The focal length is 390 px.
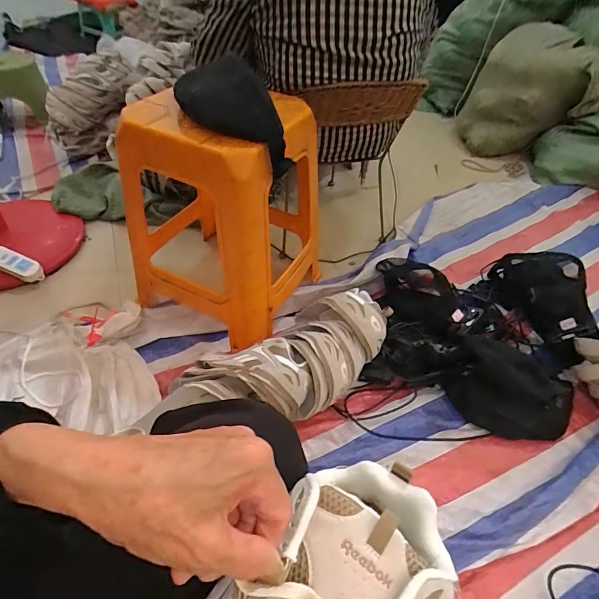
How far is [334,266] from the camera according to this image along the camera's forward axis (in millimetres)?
1177

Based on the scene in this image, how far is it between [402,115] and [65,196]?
0.96 meters

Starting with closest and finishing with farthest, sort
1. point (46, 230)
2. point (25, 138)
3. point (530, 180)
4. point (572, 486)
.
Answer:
point (572, 486)
point (46, 230)
point (25, 138)
point (530, 180)

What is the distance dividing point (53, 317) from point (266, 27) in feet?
2.76

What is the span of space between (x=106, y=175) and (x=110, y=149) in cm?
13.4

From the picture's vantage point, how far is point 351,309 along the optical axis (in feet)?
2.62

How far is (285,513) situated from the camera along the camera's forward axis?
23.4cm

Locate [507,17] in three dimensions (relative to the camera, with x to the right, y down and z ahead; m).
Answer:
(0.926, -1.254, 1.729)

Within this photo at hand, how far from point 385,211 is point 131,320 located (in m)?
0.88

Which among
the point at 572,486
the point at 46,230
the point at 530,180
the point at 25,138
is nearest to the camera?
the point at 572,486

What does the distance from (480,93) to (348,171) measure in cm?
72.6

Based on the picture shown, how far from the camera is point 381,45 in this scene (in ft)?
2.63

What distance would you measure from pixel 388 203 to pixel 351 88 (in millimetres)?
517

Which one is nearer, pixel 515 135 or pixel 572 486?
pixel 572 486

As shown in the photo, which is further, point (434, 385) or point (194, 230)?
point (194, 230)

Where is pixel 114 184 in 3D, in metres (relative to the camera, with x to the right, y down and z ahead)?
(-0.560, -0.346, 1.175)

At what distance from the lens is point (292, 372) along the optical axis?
714mm

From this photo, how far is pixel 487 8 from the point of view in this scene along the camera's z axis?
1.72 metres

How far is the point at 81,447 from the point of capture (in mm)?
196

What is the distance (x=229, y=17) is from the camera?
2.925 feet

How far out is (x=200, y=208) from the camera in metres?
1.13

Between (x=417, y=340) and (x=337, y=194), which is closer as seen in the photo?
(x=417, y=340)

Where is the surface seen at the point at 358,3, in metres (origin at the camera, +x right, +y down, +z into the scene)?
(0.119, -0.599, 0.785)
